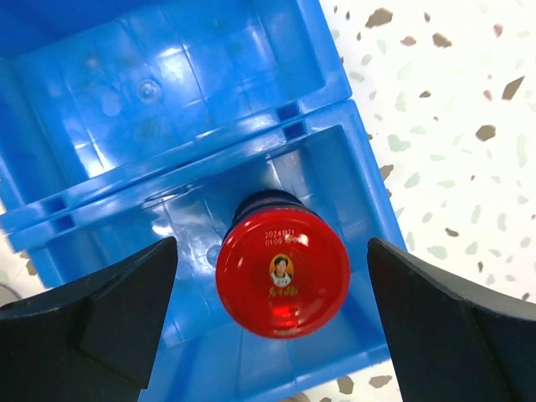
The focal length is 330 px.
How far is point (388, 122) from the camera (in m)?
0.291
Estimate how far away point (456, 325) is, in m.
0.072
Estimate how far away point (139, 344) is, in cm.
11.1
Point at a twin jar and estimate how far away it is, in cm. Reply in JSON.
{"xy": [284, 271], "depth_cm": 15.7}
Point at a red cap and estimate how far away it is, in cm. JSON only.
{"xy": [284, 252], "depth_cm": 15.6}
